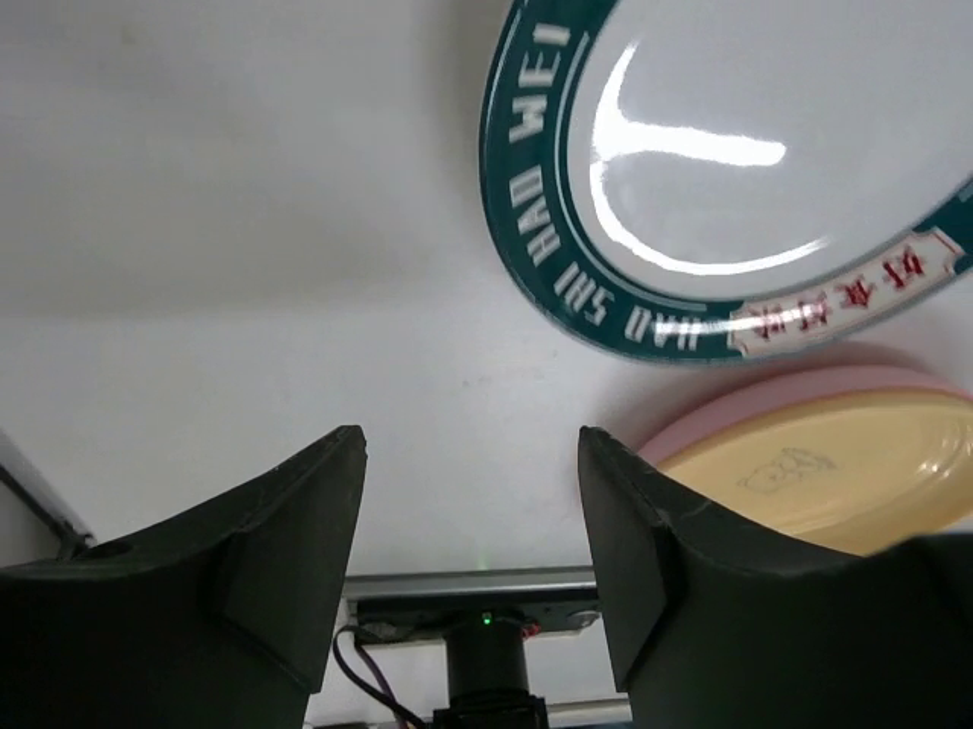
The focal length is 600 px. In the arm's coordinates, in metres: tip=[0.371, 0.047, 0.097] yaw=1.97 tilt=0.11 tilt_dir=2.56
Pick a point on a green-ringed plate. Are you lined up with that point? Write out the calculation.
Green-ringed plate: pixel (730, 169)
Spot straight below the gripper: (451, 251)
Gap right in the picture ≈ 0.085 m
Gap up in the picture ≈ 0.031 m
Picture right, in the arm's axes = (cos(yaw), sin(yaw)) = (cos(1.97), sin(1.97)) = (-0.389, 0.921)
Picture up, in the arm's axes = (-sin(yaw), cos(yaw)) = (-0.921, -0.389)
Move = gap right * picture right + gap up * picture up = 0.085 * (-0.389, 0.921) + 0.031 * (-0.921, -0.389) = (-0.062, 0.066) m
New position = tip + move = (0.371, 0.047) + (-0.062, 0.066) = (0.309, 0.113) m
Distance to move = sqrt((-0.062)^2 + 0.066^2) = 0.091 m
Lined up (within 0.02 m)? 0.091 >= 0.02, so no
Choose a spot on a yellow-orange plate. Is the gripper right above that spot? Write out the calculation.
Yellow-orange plate: pixel (821, 457)
Spot straight below the gripper: (451, 251)
Gap right in the picture ≈ 0.186 m
Gap up in the picture ≈ -0.139 m
Picture right, in the arm's axes = (cos(yaw), sin(yaw)) = (cos(1.97), sin(1.97)) = (-0.389, 0.921)
Picture up, in the arm's axes = (-sin(yaw), cos(yaw)) = (-0.921, -0.389)
Move = gap right * picture right + gap up * picture up = 0.186 * (-0.389, 0.921) + (-0.139) * (-0.921, -0.389) = (0.056, 0.225) m
New position = tip + move = (0.371, 0.047) + (0.056, 0.225) = (0.427, 0.272) m
Distance to move = sqrt(0.056^2 + 0.225^2) = 0.232 m
Lined up (within 0.02 m)? 0.232 >= 0.02, so no
